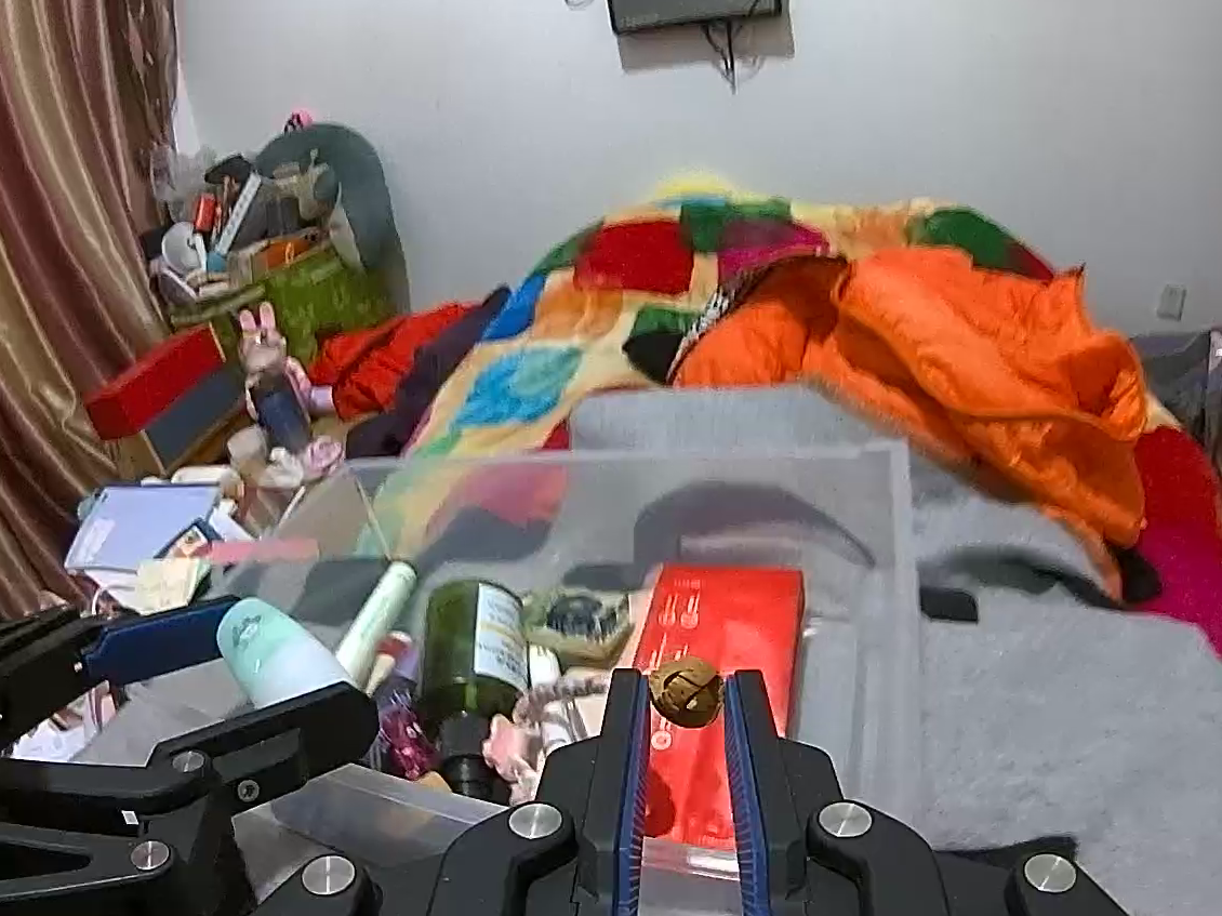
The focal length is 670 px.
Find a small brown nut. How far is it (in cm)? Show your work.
Position in the image: (687, 686)
Edges: (650, 691), (720, 691)
Span in pixels = 720 − 650 = 70 px
Physical span ≈ 1.3 cm
Distance from the camera = focal length × physical span ÷ span in pixels = 670 × 1.3 ÷ 70 = 12.4 cm
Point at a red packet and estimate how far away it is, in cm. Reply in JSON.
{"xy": [734, 618], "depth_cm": 23.5}
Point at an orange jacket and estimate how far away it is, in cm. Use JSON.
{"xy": [993, 368], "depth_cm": 40.9}
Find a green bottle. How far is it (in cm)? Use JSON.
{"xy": [476, 651], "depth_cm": 22.0}
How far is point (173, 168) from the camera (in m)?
1.399
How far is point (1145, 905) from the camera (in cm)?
13.6
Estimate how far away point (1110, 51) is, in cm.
104.1
